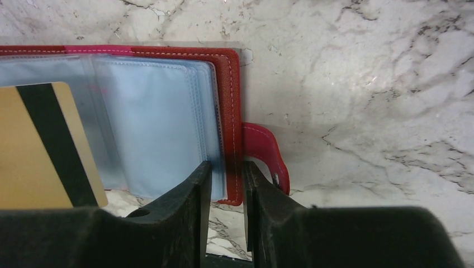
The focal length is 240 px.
Q1. Write the position of the gold card relative to the camera as x, y, z, in m, using the axes x right, y down, z forward.
A1. (-0.099, 0.023, 0.126)

